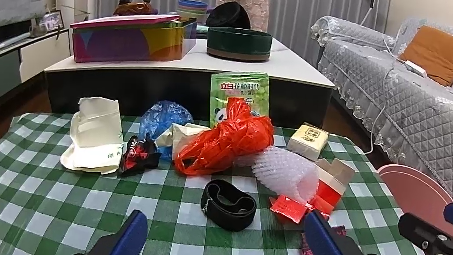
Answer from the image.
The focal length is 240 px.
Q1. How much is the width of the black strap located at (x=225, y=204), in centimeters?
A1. 6.0cm.

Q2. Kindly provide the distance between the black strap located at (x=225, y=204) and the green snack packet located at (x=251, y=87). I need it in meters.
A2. 0.217m.

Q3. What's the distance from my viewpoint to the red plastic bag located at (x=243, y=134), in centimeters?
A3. 29.3cm.

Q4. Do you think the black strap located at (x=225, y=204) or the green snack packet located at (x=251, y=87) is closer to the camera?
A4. The black strap.

